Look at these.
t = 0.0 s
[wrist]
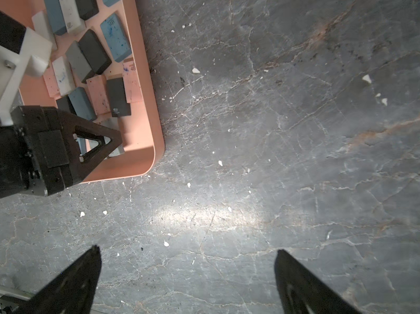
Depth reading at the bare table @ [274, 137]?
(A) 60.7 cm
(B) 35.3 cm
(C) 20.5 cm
(C)
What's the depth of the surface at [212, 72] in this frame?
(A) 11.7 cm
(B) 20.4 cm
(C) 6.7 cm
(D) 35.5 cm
(B)
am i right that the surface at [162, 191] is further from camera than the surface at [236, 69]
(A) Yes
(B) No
(A)
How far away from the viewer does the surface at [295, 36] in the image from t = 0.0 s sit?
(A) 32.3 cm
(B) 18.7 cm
(B)
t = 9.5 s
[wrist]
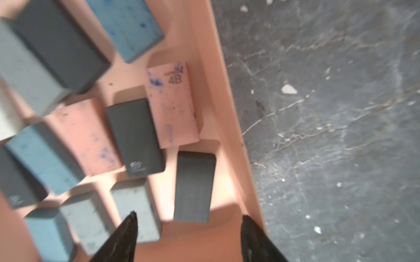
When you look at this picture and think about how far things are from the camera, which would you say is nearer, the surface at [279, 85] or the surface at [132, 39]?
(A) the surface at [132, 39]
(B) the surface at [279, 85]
(A)
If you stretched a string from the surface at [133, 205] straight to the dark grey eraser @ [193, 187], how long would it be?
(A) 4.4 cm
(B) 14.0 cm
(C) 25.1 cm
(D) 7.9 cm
(A)
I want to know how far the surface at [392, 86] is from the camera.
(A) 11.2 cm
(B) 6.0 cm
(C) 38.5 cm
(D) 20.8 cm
(A)
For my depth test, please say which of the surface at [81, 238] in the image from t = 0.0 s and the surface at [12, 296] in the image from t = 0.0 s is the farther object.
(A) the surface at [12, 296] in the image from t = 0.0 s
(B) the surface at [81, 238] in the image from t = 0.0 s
(A)
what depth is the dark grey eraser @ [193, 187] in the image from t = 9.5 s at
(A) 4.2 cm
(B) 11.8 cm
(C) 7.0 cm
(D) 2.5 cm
(B)
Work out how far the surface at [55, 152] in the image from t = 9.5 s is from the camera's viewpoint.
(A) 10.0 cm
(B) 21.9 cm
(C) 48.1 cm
(A)
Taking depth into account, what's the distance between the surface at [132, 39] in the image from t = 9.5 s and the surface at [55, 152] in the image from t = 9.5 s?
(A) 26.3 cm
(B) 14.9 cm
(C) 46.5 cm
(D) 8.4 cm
(D)
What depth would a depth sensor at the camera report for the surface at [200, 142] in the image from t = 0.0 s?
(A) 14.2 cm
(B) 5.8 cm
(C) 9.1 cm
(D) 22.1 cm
(D)
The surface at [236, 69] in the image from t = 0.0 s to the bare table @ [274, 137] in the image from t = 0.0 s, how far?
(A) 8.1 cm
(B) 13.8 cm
(A)
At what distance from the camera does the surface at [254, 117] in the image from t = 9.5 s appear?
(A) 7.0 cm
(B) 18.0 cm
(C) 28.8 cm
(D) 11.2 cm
(D)
